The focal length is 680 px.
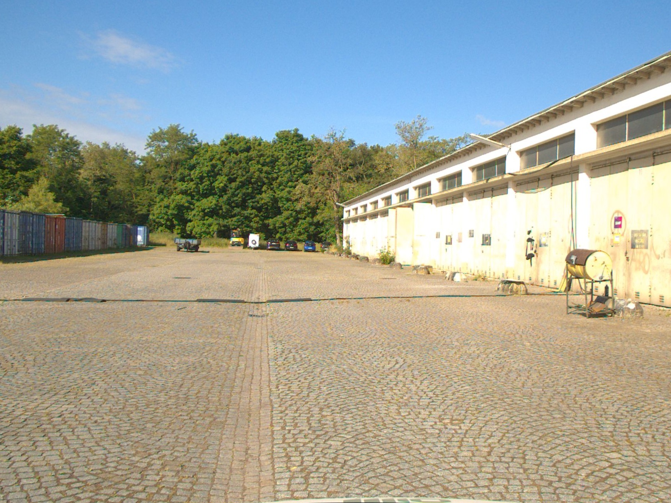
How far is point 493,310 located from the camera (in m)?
15.2

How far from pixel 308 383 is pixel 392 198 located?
43.1 meters

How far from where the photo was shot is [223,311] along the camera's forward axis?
1518 cm

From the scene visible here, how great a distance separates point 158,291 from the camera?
784 inches

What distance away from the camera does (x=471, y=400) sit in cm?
668

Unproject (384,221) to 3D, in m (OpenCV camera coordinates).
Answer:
(3.91, -2.30, 54.00)

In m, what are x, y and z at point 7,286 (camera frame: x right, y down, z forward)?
(-9.62, 1.00, 20.27)

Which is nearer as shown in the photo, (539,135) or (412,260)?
(539,135)

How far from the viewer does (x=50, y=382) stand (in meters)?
7.20

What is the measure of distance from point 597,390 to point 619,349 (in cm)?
293

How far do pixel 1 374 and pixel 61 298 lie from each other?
10.2 m

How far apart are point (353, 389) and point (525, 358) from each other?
114 inches

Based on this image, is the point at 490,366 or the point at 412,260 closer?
the point at 490,366

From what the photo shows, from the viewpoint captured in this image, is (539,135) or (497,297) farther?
(539,135)

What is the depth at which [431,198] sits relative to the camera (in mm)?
38004

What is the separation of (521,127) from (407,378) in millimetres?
18385

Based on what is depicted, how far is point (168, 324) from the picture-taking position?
12.4 meters

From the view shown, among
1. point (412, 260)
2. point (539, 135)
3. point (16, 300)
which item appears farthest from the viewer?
point (412, 260)

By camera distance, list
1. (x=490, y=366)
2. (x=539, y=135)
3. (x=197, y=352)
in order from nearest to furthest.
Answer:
(x=490, y=366) < (x=197, y=352) < (x=539, y=135)

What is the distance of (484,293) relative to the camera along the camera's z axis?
20.2m

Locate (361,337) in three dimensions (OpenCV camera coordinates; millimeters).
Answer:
(423, 1347, 11131)

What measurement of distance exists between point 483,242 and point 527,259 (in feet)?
16.7

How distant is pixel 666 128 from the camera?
16.2 metres
